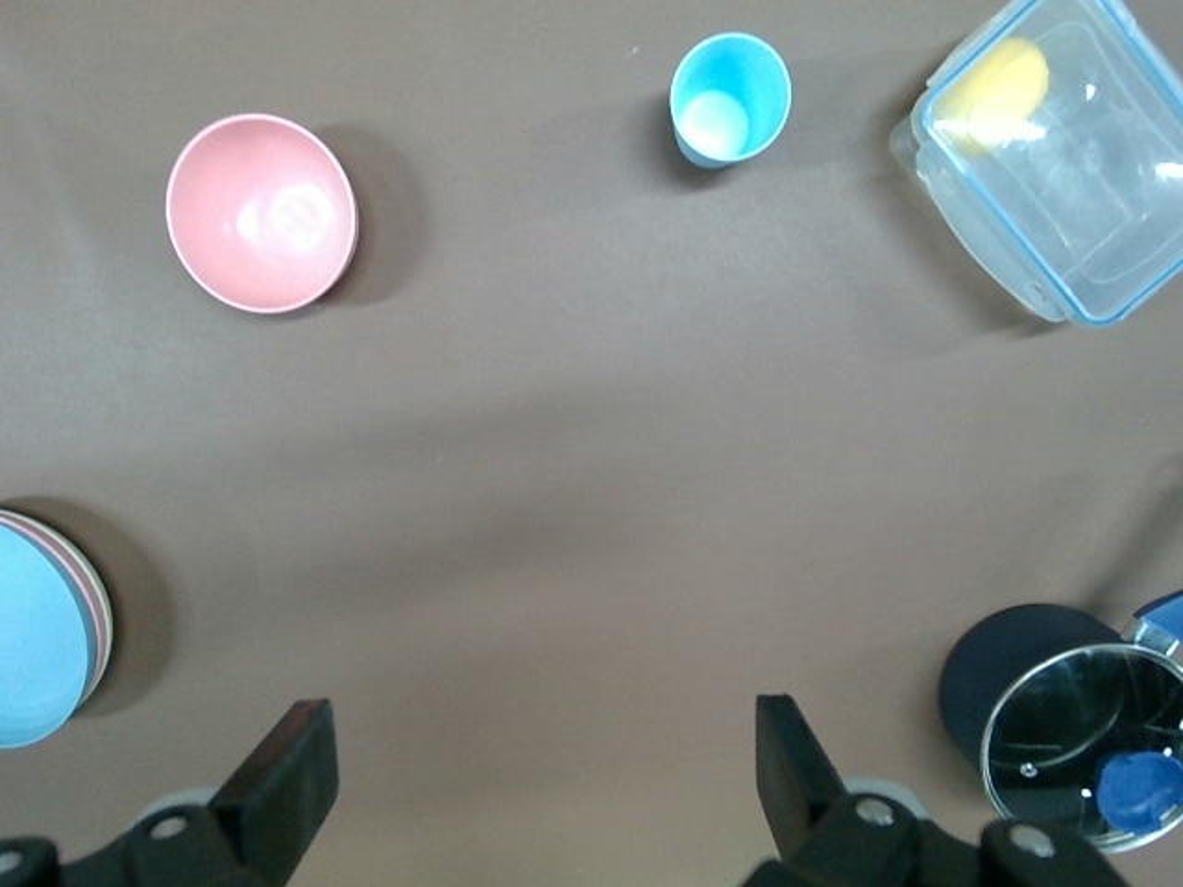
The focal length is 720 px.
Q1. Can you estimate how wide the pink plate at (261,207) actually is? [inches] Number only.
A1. 5.2

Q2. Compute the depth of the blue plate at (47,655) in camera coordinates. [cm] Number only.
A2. 59.0

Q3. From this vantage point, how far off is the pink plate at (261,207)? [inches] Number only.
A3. 21.4

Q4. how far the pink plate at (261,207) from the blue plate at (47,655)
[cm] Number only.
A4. 41.2

